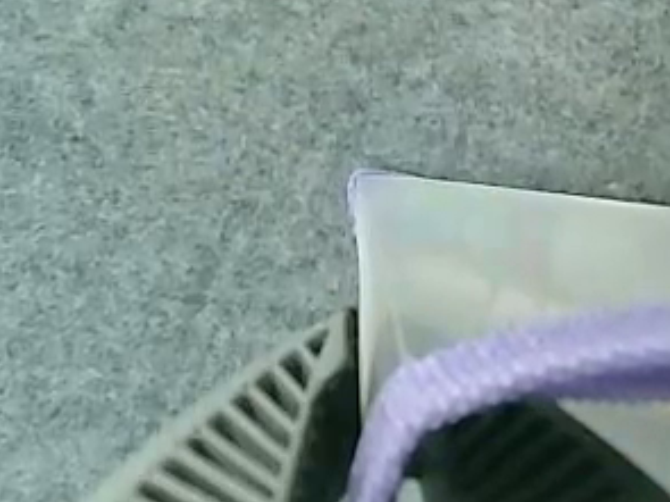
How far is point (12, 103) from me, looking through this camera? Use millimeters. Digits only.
302
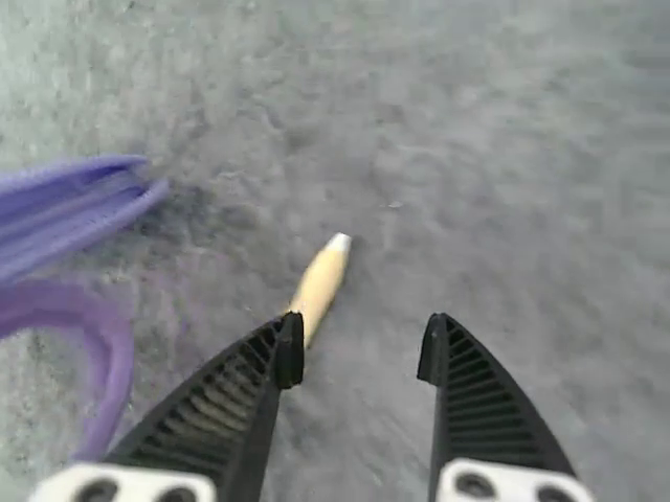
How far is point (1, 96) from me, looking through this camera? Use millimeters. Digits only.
194
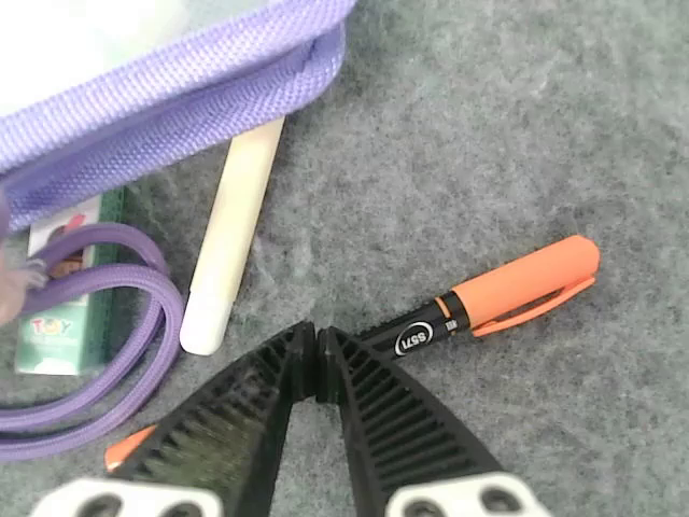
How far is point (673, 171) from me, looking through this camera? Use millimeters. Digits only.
151
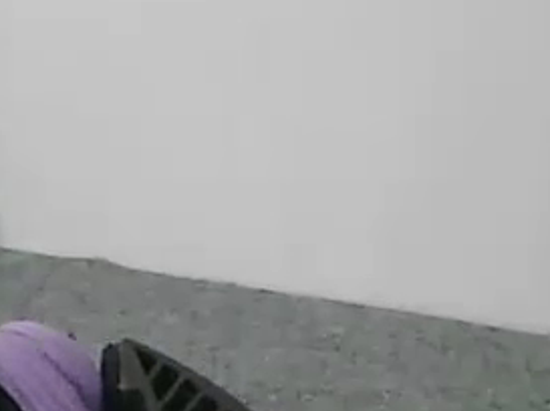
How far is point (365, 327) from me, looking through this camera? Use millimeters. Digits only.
596
